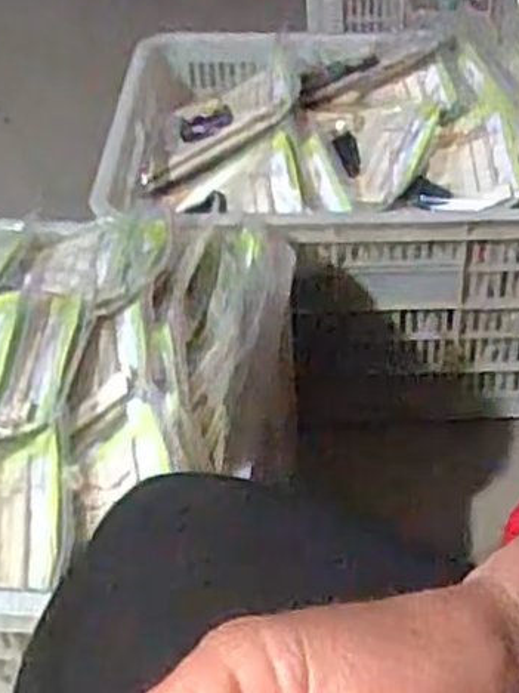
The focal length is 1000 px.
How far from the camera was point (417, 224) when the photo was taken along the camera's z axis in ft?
3.124

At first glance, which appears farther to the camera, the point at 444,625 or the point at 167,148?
the point at 167,148

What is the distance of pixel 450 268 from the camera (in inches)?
38.77

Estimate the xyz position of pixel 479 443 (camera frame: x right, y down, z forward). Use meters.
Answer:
(0.254, 0.111, 1.134)

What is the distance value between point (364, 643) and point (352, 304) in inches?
30.74

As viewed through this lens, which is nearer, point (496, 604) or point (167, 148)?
point (496, 604)

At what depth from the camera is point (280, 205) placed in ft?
3.399

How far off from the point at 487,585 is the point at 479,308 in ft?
2.504

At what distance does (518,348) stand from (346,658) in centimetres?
84.6

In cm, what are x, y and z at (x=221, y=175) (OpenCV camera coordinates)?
(-3.8, -18.0, 106.4)

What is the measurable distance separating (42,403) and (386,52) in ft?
1.993

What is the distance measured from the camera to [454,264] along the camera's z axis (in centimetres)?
97.9

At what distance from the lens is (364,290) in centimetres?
101.2

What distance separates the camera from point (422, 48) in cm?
111.3

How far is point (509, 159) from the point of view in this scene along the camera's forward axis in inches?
37.12

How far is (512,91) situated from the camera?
98.9 cm

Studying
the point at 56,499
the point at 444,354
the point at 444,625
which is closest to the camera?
the point at 444,625

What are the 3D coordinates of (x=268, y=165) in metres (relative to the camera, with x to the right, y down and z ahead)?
(0.011, -0.187, 1.037)

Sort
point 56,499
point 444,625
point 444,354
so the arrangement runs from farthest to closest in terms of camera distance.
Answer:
point 444,354
point 56,499
point 444,625

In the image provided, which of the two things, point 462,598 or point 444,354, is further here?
point 444,354

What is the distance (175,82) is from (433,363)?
0.499m

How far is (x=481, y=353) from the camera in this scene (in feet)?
3.489

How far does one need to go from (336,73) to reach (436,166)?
0.667 feet
